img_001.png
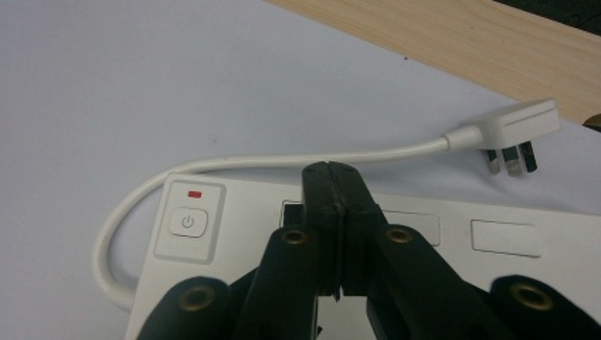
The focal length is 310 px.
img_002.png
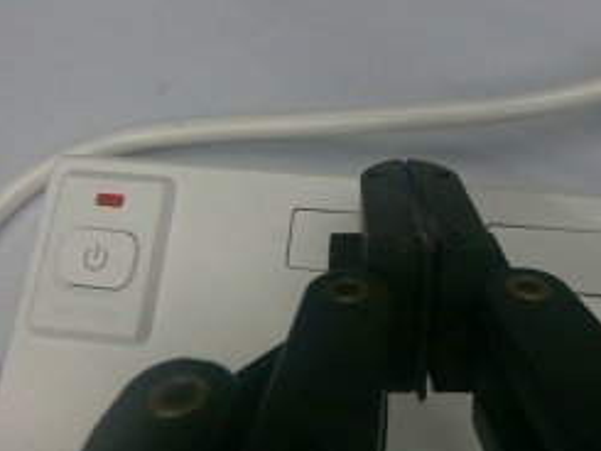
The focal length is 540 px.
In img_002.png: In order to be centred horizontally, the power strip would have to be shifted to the right.
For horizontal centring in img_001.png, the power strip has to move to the left.
